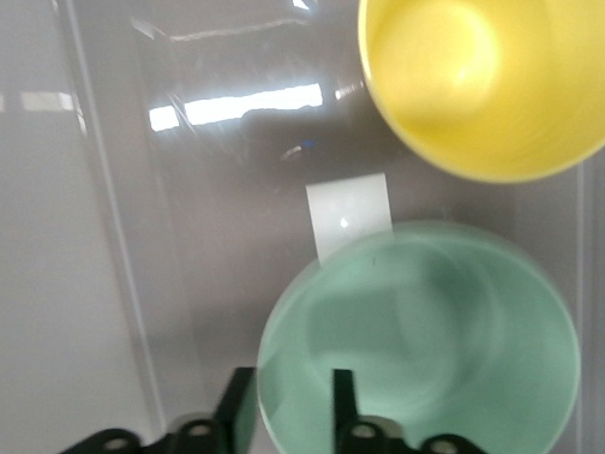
So how far away from us is the small white label at (348, 215) in this picture (centimetres)?
Answer: The camera is separated from the small white label at (348, 215) by 20.9 cm.
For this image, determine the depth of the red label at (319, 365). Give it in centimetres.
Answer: I'd need a view that shows the red label, and this one doesn't.
How far away does the yellow cup at (509, 52) sit from the point where this was shot (centimetres)?
Answer: The distance between the lens and the yellow cup at (509, 52) is 18.1 cm.
Point to the mint-green bowl, then give the depth in centimetres.
Answer: (437, 340), 21.9 cm
What distance separates the surface at (539, 437) from the surface at (570, 187) (centimetres)?
Answer: Measured in 3D, the distance from the surface at (539, 437) to the surface at (570, 187) is 10.7 cm.
